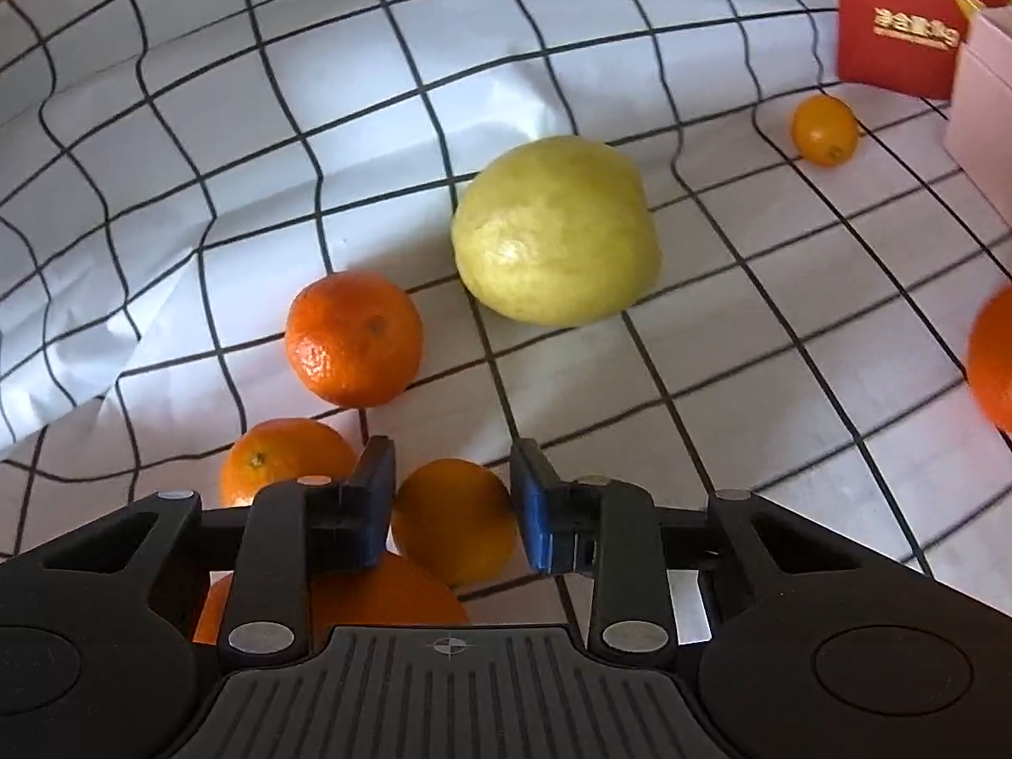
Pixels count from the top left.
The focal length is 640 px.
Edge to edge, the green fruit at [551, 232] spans 61 millimeters.
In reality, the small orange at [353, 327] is 44 millimeters wide.
